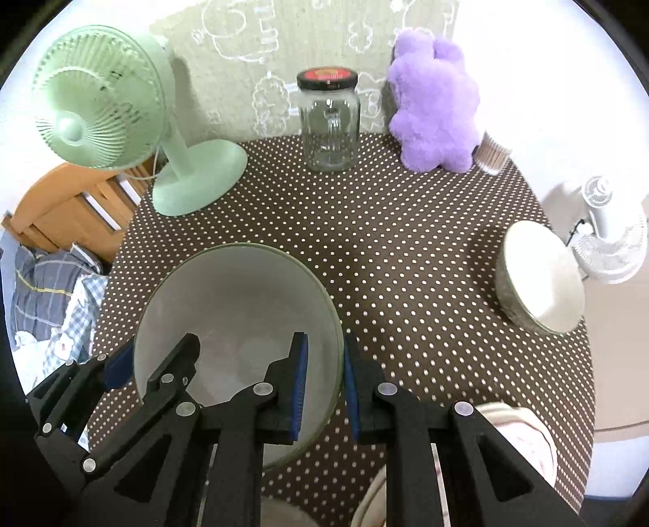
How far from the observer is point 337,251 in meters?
0.272

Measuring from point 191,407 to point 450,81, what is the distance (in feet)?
1.296

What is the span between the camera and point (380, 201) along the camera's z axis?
0.302 meters

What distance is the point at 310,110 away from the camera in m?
0.241

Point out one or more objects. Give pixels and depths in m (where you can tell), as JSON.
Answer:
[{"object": "small bowl", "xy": [539, 279]}, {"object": "dotted table", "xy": [405, 259], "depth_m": 0.264}]

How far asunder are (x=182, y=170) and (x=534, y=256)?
0.469 m

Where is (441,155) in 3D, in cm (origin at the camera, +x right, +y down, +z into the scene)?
(16.6, -16.9, 29.1)

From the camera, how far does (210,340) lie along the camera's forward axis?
14.1cm

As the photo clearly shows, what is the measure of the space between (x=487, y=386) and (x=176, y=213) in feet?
1.462

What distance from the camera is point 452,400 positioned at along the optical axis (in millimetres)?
194

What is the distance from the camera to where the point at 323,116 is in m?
0.240

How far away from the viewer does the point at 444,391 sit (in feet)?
0.651

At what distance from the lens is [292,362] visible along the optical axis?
0.093m

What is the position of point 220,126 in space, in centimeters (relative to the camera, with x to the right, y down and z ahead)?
(-18.3, -26.8, 36.1)

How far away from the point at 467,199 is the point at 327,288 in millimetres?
241

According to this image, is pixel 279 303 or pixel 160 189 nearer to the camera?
pixel 279 303

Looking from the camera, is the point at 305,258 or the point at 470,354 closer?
the point at 470,354

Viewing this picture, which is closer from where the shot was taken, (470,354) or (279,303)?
(279,303)
